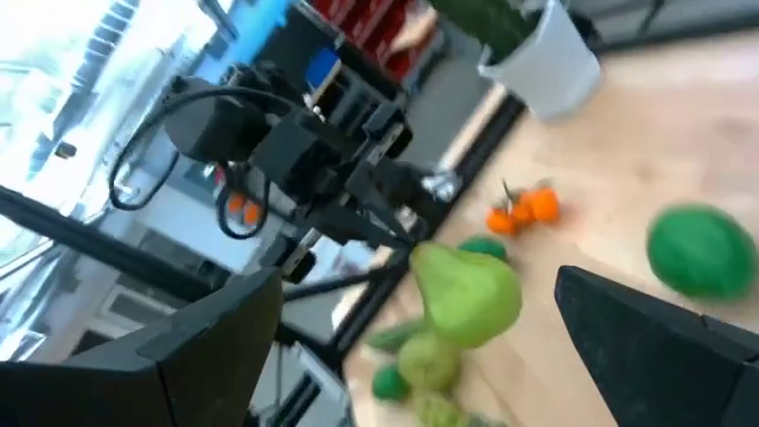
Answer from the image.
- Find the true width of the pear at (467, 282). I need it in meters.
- around 0.07 m
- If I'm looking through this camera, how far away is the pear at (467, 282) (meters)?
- around 0.27 m
